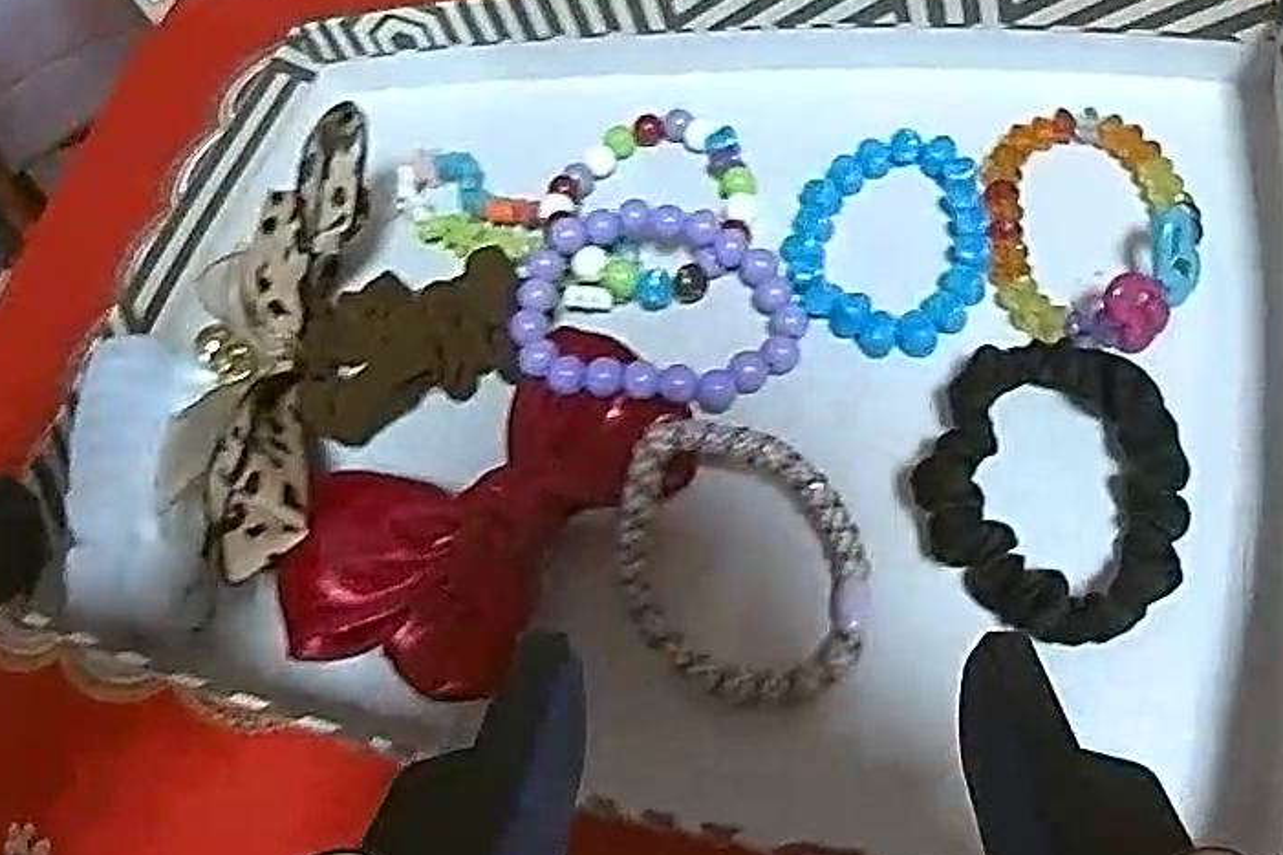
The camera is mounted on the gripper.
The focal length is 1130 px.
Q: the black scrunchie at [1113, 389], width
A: Approx. 59 mm
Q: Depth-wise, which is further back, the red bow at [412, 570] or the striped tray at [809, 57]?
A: The striped tray
